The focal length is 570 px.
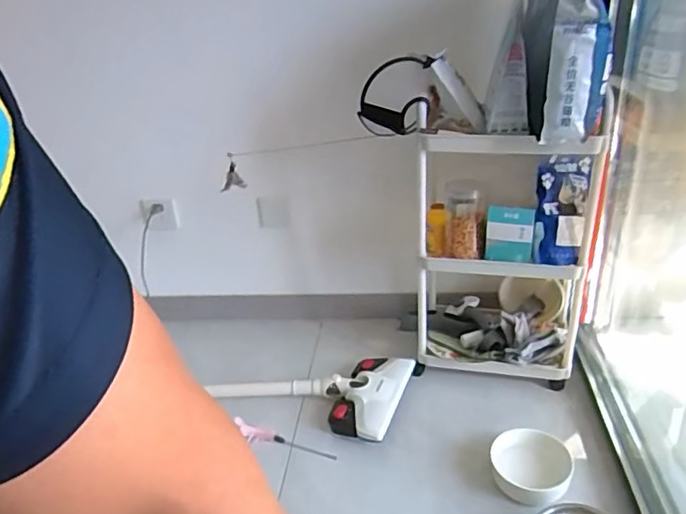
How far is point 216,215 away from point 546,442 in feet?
3.437

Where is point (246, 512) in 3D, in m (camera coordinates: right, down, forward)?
(-0.044, 0.116, 0.257)

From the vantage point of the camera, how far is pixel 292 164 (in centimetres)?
148.5

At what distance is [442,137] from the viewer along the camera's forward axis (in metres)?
1.118

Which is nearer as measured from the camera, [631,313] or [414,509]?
[414,509]

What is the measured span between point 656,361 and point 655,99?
0.729m

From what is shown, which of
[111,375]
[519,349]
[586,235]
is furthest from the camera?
[519,349]

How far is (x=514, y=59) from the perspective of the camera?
1042 mm

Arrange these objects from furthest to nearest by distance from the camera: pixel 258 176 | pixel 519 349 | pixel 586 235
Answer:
pixel 258 176
pixel 519 349
pixel 586 235

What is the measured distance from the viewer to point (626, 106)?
115.5 centimetres

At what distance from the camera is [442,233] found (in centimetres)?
126.5

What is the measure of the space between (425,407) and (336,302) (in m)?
0.464

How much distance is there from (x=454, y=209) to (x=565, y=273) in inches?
10.81

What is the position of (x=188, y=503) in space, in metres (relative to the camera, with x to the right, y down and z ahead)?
(-0.066, 0.105, 0.242)

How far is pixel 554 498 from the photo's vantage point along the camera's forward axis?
41.06 inches

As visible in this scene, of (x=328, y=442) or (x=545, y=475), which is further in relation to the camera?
(x=328, y=442)

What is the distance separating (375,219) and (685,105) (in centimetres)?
75.6

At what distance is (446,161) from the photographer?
1335mm

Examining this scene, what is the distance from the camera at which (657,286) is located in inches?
64.11

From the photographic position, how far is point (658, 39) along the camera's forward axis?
1047 mm

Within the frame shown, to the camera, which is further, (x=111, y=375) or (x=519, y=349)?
(x=519, y=349)

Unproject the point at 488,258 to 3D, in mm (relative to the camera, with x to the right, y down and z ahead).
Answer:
(314, 3, 1224)

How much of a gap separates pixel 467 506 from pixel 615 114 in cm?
84.7
